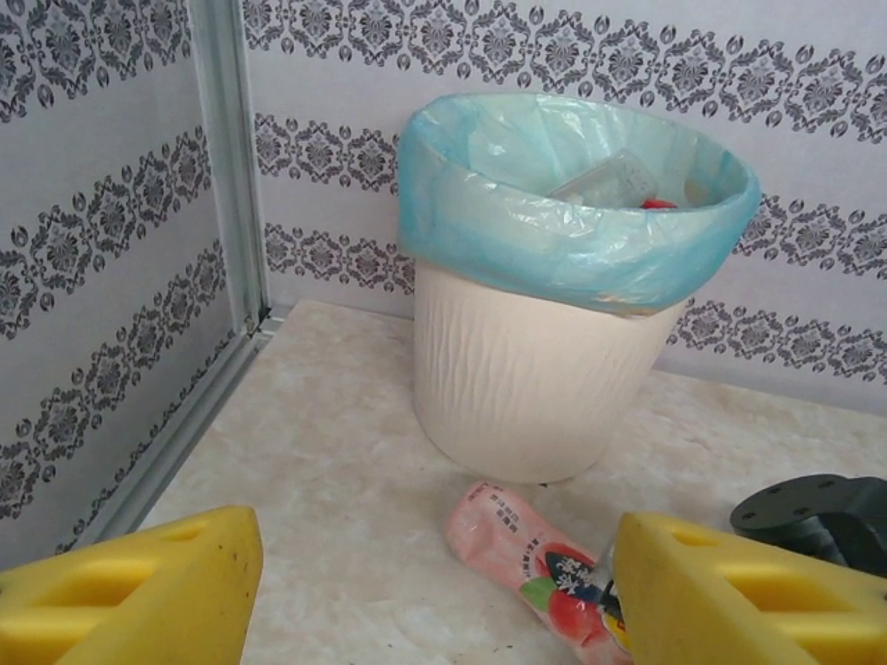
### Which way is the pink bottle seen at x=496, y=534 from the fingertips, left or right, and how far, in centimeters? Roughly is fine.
Right by 5 cm.

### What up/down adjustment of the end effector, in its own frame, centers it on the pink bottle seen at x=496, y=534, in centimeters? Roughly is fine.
Down by 25 cm.

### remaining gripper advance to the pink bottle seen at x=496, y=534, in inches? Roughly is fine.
Approx. 9 in.

